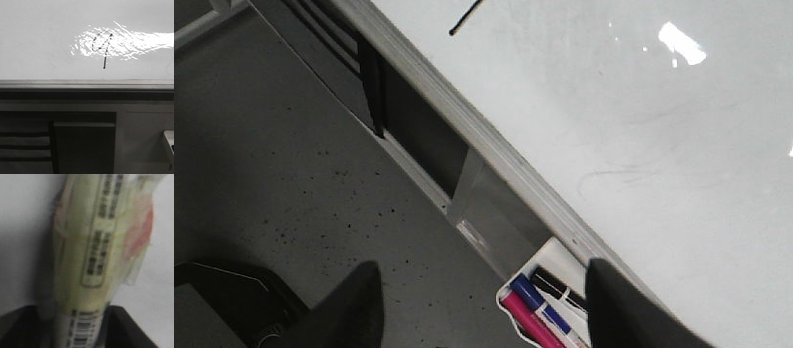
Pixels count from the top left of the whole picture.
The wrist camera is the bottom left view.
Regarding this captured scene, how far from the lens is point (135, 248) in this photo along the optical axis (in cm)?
10.3

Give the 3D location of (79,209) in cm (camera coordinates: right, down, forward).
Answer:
(-0.2, -1.3, 8.2)

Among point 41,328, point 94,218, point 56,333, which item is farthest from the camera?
point 41,328

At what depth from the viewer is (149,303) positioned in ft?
0.42

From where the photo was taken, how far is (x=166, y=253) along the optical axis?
0.388ft

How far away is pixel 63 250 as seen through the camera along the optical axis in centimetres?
9.0

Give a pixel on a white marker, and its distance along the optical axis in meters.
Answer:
(105, 228), 0.081 meters

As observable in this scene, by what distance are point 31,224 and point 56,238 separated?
0.049 feet

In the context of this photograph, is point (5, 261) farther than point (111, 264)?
Yes

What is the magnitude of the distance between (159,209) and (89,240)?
0.04 m

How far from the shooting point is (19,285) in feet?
0.38

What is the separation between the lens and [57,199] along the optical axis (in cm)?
10.2

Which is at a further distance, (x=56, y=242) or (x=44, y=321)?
(x=44, y=321)

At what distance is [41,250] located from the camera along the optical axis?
0.359ft

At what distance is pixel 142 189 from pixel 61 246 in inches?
1.06

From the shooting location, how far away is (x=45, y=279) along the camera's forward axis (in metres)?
0.12

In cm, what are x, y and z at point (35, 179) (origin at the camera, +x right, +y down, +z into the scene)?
(-1.6, -2.5, 9.9)

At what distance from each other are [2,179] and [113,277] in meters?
0.04
